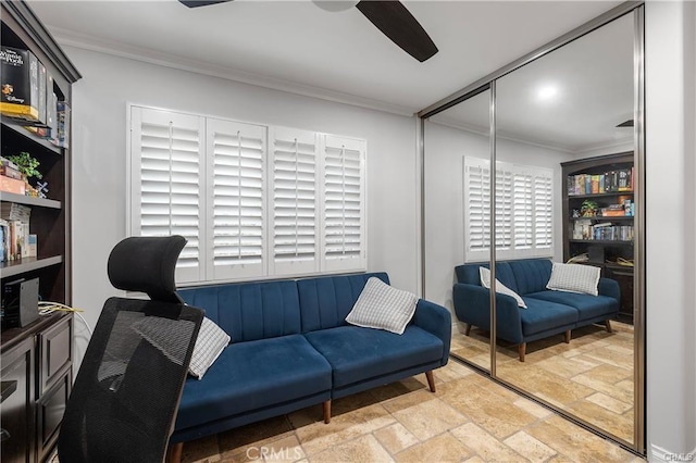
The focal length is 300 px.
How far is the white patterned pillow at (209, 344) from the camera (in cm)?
193.8
